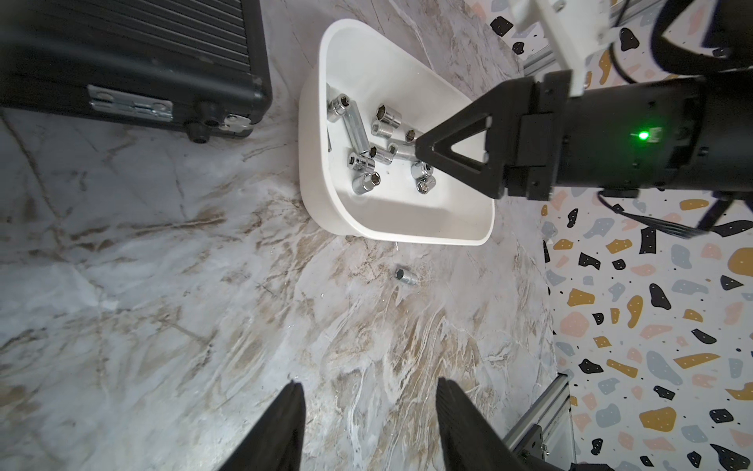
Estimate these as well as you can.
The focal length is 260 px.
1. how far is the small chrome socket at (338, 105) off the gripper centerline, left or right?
0.031 m left to line up with the small chrome socket at (338, 105).
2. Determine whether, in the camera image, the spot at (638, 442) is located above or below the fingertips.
In the camera image, the spot at (638, 442) is below the fingertips.
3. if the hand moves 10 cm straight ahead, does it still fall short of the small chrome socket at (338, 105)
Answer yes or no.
Yes
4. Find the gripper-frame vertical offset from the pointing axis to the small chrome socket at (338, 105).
The gripper's vertical error to the small chrome socket at (338, 105), expressed in its own frame, is 0.085 m up.
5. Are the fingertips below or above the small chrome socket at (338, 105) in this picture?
The fingertips appear below the small chrome socket at (338, 105) in the picture.
